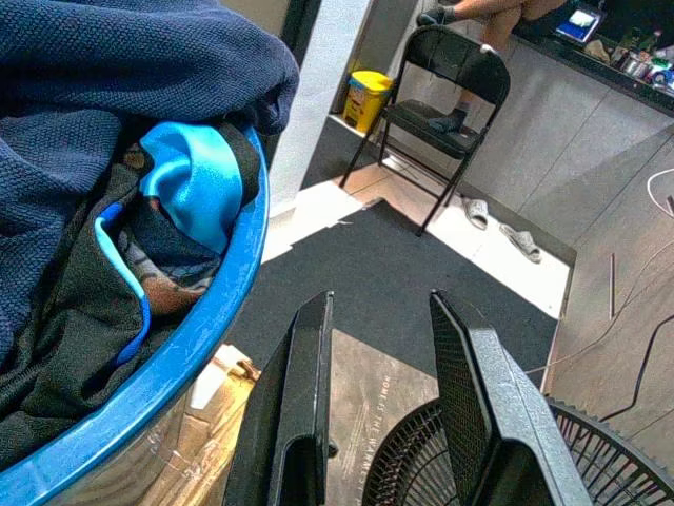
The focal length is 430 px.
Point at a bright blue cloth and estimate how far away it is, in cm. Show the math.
Pixel: (195, 181)
Opposite edges: (150, 131), (235, 217)
Size in pixels = sqrt((235 - 150)**2 + (217 - 131)**2) = 121 px
Actual size ~ 4.6 cm
Distance from the camera = focal length * actual size / size in pixels = 430 * 4.6 / 121 = 16.3 cm
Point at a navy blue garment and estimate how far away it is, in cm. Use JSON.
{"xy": [87, 65], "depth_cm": 14.6}
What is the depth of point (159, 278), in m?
0.15
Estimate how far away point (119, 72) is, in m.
0.15
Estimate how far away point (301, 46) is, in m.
0.95
